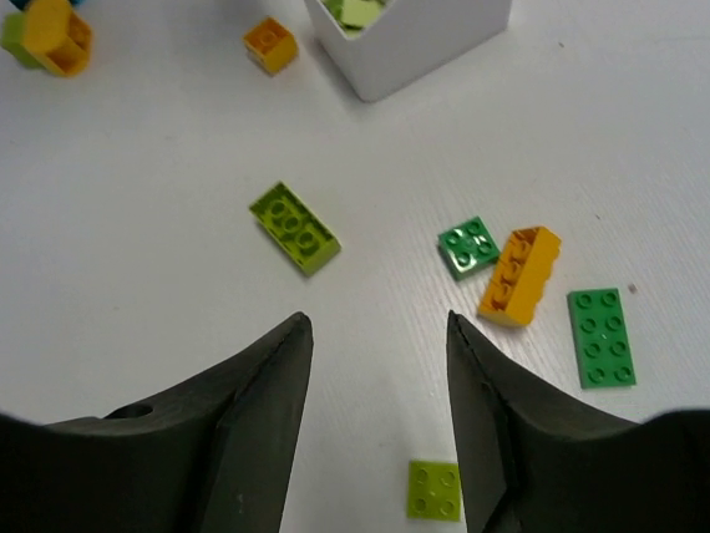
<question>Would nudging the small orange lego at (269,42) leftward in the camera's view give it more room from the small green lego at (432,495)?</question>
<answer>yes</answer>
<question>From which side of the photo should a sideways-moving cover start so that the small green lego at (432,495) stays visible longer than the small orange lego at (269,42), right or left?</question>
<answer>left</answer>
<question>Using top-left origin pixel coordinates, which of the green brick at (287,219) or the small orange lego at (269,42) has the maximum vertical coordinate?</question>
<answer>the green brick</answer>
